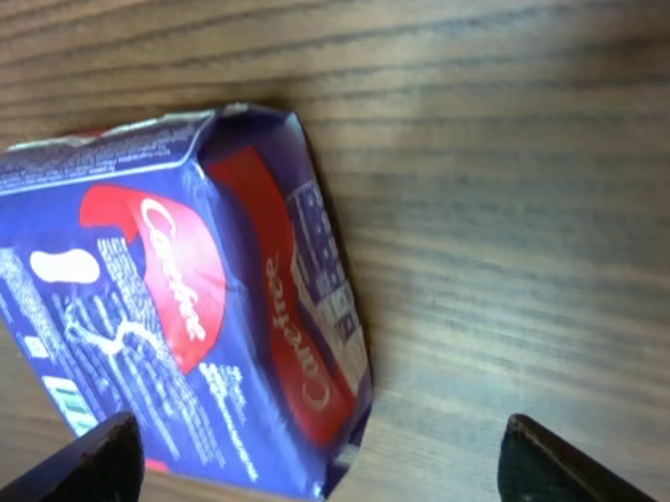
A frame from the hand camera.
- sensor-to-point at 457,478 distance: 21 cm
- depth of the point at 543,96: 13 cm
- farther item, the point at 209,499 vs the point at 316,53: the point at 209,499
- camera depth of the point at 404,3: 14 cm
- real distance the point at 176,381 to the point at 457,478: 12 cm
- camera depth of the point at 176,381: 16 cm
